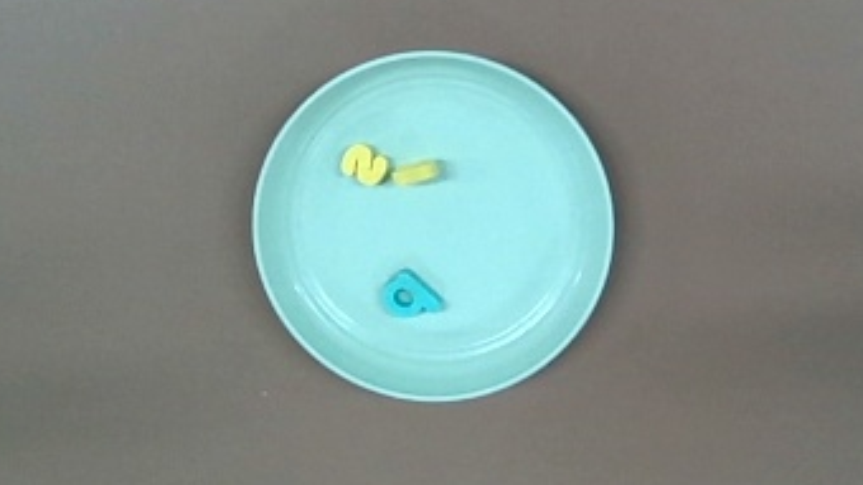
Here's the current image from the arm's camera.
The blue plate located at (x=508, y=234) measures 20 centimeters across.
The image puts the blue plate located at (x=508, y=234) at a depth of 56 centimeters.
